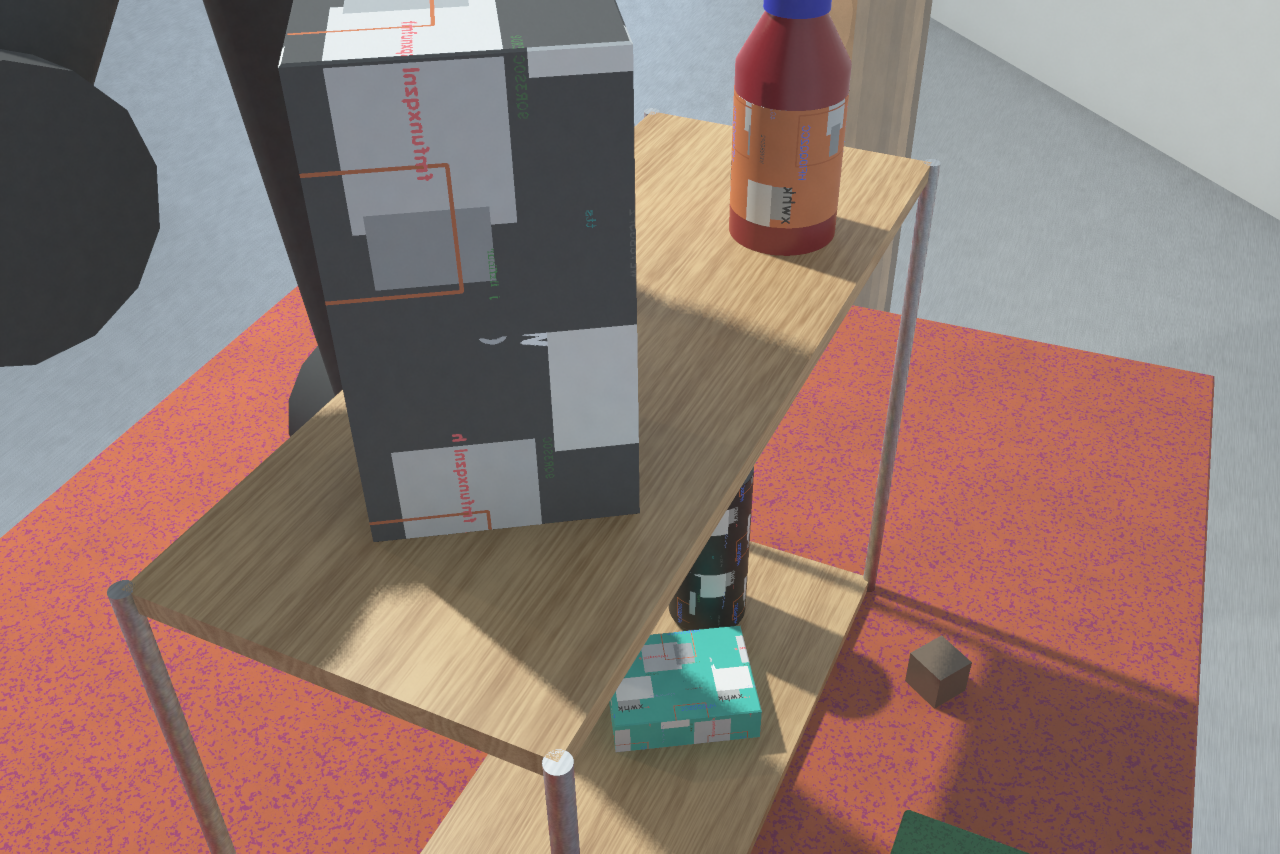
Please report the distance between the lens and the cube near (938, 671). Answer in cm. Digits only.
76.9
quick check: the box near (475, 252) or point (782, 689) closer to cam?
box near (475, 252)
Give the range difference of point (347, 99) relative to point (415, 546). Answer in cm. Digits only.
-9.8
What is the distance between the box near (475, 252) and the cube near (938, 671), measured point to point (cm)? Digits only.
51.4
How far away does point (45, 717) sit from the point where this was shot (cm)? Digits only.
78.2
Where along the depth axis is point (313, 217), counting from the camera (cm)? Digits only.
35.0
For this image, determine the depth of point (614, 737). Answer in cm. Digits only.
74.1
